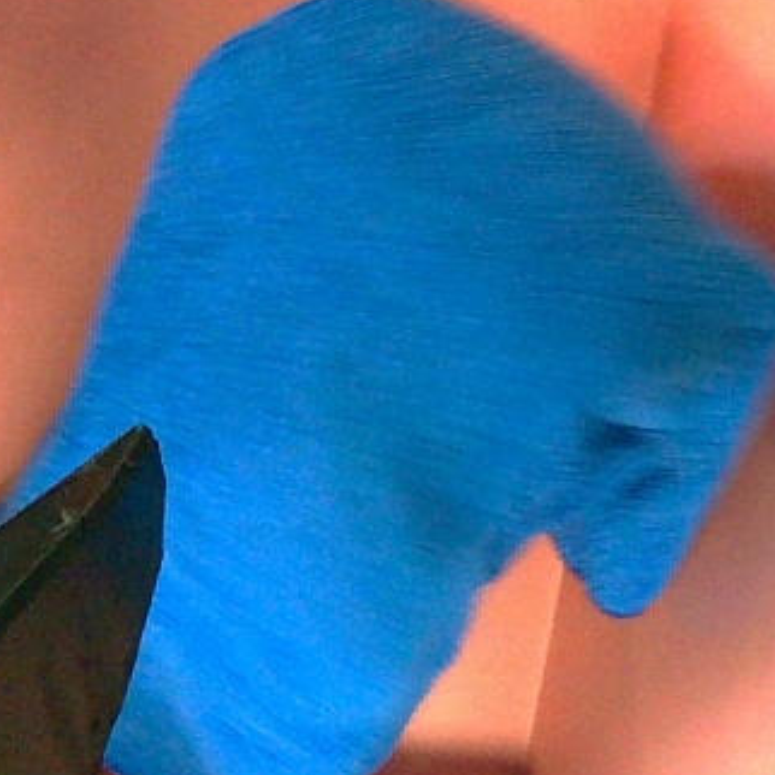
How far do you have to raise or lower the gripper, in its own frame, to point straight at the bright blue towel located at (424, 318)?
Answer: In the gripper's frame, the vertical correction needed to align with the bright blue towel located at (424, 318) is 38 mm down.
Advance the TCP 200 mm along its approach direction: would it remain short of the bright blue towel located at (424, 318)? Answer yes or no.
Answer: no
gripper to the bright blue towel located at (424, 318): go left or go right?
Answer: From the hand's current position, the bright blue towel located at (424, 318) is to the left.
